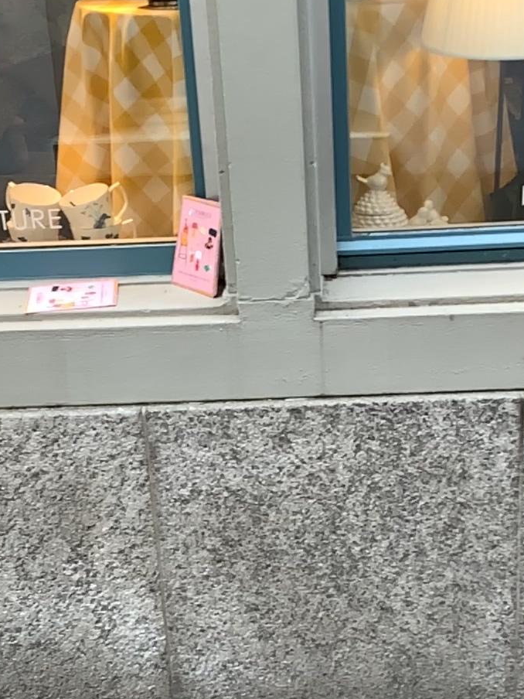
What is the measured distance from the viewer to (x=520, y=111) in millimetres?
2480

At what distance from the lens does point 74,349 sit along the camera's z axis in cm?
200

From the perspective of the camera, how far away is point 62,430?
2035mm

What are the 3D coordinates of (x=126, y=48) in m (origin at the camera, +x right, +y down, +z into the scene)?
(-0.25, -0.55, 2.28)

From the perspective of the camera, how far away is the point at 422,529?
6.77ft

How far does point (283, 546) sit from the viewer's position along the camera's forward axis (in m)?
2.09

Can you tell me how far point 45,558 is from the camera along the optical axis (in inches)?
83.1

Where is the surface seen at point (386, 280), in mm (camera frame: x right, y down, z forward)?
(204, -113, 2009)

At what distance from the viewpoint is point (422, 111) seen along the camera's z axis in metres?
2.29

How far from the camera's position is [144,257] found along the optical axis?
2107 mm

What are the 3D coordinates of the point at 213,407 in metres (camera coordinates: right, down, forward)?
(-0.08, 0.10, 2.01)

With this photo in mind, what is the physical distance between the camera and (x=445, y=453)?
79.4 inches
